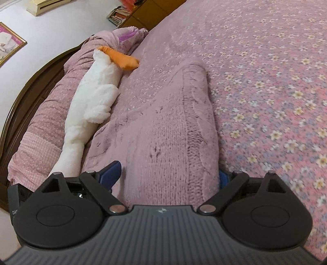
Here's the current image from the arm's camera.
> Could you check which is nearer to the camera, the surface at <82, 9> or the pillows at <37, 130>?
Pretty sure it's the pillows at <37, 130>.
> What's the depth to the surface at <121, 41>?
Its depth is about 40.4 inches.
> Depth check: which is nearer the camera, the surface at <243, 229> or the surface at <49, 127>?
It's the surface at <243, 229>.
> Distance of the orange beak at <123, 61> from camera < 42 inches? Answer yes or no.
yes
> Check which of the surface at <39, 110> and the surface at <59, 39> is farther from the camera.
The surface at <59, 39> is farther.
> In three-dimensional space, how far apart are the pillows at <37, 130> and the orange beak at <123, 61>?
The distance is about 21.4 inches.
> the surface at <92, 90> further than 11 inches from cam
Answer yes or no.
yes
